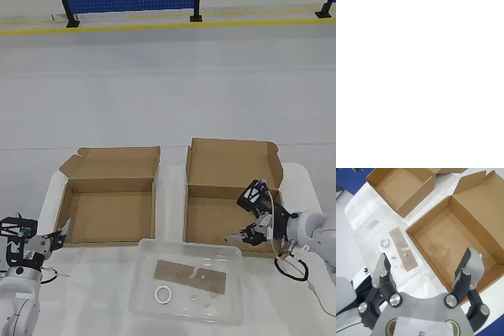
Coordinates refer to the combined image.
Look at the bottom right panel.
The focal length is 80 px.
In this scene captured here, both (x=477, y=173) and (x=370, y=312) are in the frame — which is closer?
(x=370, y=312)

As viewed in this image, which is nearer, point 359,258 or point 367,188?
point 367,188

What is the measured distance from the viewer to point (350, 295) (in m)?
0.357

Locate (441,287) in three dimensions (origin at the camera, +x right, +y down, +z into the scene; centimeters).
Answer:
(9.4, 14.4, 31.5)

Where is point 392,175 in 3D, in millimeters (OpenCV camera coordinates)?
(-157, -448, 404)

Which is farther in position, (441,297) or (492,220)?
(492,220)

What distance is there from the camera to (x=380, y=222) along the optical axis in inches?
13.68

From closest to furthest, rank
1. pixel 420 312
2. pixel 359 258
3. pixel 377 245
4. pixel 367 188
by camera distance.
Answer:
pixel 420 312 → pixel 377 245 → pixel 367 188 → pixel 359 258

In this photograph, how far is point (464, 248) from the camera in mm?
301

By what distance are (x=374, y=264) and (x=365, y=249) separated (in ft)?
0.252

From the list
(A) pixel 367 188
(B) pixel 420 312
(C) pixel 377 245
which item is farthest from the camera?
(A) pixel 367 188

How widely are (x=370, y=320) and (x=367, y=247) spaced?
1.162 ft

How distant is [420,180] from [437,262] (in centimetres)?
42.5

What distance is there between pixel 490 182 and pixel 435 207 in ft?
0.945

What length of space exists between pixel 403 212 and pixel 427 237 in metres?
0.160

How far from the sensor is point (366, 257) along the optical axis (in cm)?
31.0

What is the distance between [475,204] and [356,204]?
0.644 meters

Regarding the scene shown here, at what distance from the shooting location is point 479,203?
25.6 centimetres

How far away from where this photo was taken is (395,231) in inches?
14.80

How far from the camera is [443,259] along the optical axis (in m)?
0.316

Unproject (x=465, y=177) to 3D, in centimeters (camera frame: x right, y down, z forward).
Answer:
(15.3, -25.2, 22.6)

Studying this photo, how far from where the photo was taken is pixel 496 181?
0.274 metres

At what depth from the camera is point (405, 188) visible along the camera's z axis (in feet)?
1.244
